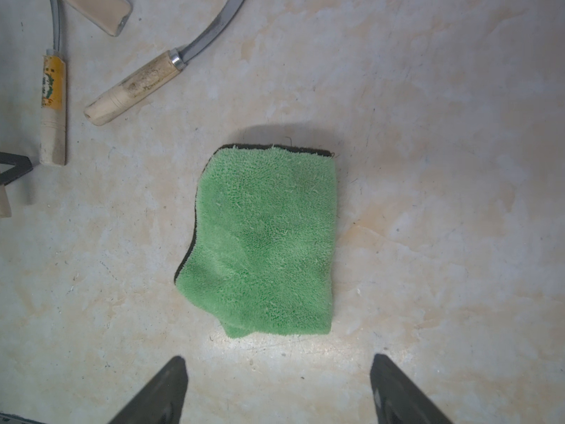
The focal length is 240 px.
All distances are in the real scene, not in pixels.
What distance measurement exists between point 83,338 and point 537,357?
0.495 metres

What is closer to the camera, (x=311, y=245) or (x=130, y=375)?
(x=311, y=245)

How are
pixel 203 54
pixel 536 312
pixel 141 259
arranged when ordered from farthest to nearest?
1. pixel 141 259
2. pixel 203 54
3. pixel 536 312

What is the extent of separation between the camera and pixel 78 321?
32.0cm

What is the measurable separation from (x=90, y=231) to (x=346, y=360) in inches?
13.62

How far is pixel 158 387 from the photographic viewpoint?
0.247ft

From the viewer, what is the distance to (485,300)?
187mm

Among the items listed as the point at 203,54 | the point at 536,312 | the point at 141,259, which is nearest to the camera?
the point at 536,312

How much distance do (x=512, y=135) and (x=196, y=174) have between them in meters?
0.279

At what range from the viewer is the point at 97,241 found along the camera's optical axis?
308 mm

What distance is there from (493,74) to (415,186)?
0.093 metres

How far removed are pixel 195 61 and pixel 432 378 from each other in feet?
1.202

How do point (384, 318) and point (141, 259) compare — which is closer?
point (384, 318)

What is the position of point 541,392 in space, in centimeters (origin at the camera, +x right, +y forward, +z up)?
(19.8, 17.6, -12.8)

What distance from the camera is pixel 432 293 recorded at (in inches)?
7.78

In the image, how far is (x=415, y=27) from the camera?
20.3cm

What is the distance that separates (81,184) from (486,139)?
44.4cm

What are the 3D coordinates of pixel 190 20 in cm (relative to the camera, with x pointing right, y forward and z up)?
(-9.9, 26.6, 19.1)

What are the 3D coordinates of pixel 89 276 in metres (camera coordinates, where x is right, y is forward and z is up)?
(-0.260, 0.313, -0.081)

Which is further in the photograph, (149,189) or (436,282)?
(149,189)

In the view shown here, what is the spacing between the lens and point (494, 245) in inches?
7.30

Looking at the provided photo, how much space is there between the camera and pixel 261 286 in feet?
0.641

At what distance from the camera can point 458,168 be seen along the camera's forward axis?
0.193 metres
